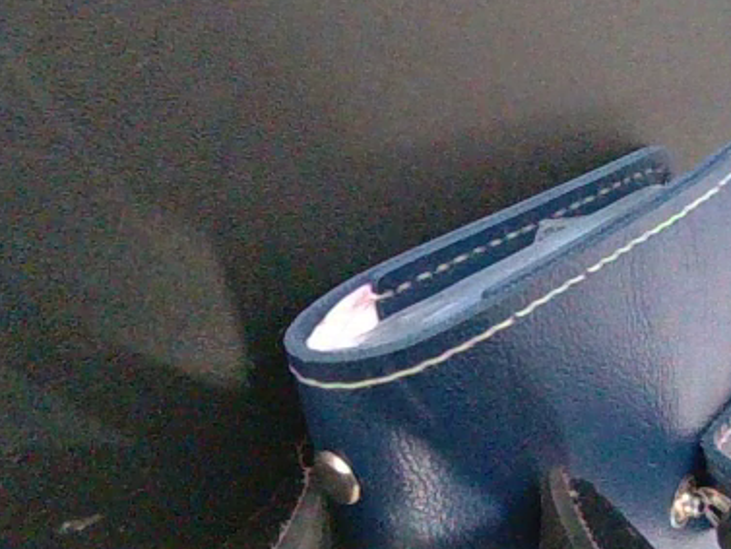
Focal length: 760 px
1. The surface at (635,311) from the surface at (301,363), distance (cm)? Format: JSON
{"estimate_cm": 4.4}
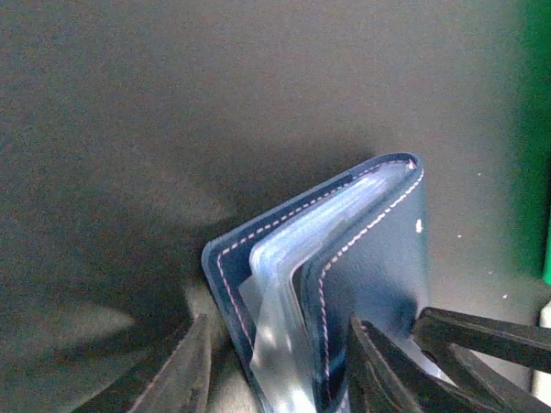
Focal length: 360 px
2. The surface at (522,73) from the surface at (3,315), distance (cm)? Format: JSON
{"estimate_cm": 23.5}
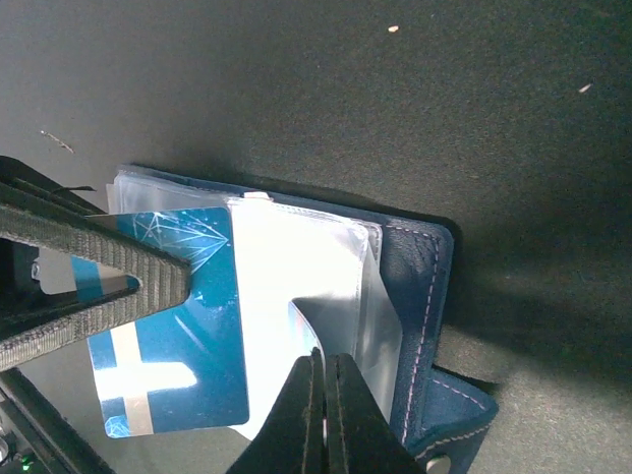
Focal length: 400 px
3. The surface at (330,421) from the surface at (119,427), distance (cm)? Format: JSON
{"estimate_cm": 11.7}
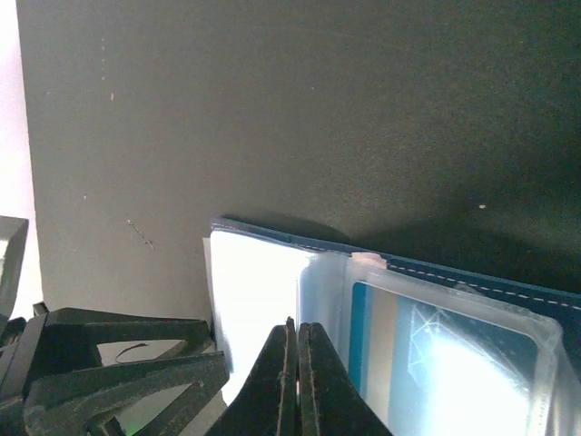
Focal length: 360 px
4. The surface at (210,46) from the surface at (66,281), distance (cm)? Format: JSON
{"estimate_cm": 38.1}
